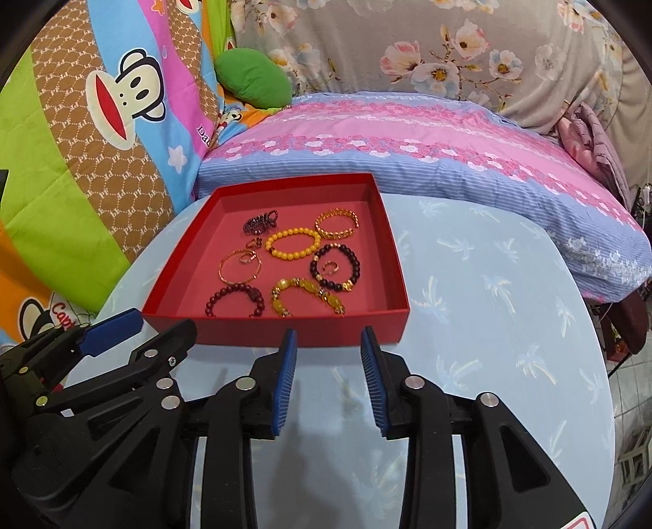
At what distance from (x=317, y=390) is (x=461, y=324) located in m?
0.14

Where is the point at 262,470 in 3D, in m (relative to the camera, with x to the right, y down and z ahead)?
(-0.048, 0.147, 0.143)

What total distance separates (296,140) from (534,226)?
502 millimetres

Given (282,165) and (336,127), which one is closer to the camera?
(282,165)

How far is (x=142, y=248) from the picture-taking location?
13.82 inches

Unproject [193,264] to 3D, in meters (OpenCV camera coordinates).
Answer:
(-0.170, -0.012, 0.291)

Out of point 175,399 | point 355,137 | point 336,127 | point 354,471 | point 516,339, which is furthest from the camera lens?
point 336,127

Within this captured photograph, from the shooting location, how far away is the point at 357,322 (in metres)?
0.18

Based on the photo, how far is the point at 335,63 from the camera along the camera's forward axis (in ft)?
2.69

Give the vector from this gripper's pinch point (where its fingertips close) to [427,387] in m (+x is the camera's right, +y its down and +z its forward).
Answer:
(0.032, 0.001, -0.056)

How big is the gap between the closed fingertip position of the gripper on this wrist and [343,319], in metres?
0.05

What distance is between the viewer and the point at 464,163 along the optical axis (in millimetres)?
399

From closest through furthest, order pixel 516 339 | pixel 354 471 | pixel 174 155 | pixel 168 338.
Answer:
pixel 168 338 < pixel 354 471 < pixel 516 339 < pixel 174 155

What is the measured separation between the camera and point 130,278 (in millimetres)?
298

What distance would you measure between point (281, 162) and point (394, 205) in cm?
22.6

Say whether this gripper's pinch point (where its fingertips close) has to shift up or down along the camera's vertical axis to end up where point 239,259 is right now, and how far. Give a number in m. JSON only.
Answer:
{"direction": "up", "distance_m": 0.054}

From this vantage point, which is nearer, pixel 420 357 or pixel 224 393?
pixel 224 393

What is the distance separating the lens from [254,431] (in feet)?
0.21

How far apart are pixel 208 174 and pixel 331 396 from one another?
49.8 centimetres

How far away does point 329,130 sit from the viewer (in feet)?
1.79

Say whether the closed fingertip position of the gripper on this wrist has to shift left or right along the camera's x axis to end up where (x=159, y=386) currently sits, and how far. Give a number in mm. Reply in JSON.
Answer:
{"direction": "left", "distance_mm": 60}

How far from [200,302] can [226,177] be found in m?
0.32

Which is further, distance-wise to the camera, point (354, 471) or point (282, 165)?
point (282, 165)

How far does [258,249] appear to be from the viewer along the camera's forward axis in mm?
314

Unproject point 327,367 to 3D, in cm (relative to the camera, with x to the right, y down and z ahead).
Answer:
(0.1, 7.8, 20.1)

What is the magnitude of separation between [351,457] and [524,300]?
0.24m

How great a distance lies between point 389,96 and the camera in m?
0.86
